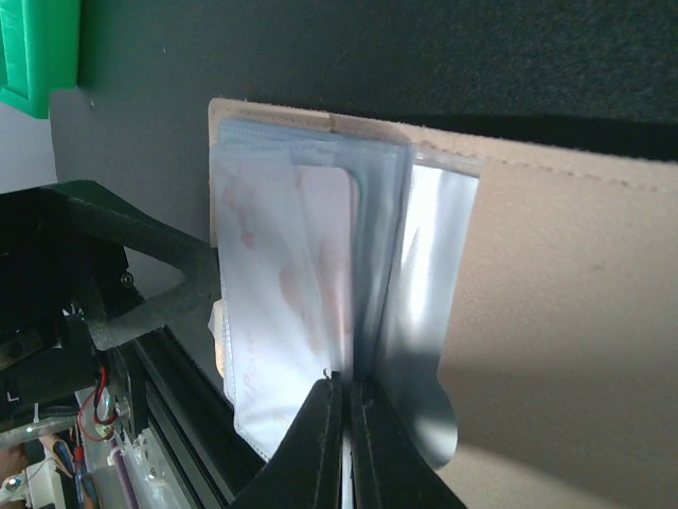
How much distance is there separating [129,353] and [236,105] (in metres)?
0.22

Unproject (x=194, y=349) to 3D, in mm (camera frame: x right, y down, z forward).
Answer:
(-67, 44, 197)

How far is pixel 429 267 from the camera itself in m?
0.08

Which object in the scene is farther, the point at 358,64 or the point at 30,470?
the point at 30,470

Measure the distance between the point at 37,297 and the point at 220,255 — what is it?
93mm

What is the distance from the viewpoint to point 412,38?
0.08 meters

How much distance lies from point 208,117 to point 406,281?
105mm

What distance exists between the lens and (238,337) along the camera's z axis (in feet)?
0.39

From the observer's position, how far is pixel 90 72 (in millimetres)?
286

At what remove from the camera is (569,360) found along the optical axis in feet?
0.20

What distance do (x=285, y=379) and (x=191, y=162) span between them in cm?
10.2

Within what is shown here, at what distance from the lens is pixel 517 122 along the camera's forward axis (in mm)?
64

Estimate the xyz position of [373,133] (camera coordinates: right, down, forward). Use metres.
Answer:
(0.008, -0.025, 0.085)

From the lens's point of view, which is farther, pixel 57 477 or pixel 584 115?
pixel 57 477

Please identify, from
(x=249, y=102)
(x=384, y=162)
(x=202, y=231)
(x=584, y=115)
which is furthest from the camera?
(x=202, y=231)

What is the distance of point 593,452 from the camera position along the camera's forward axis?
0.203 feet

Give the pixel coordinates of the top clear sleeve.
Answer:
[281,297]

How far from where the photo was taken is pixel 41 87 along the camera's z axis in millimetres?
288
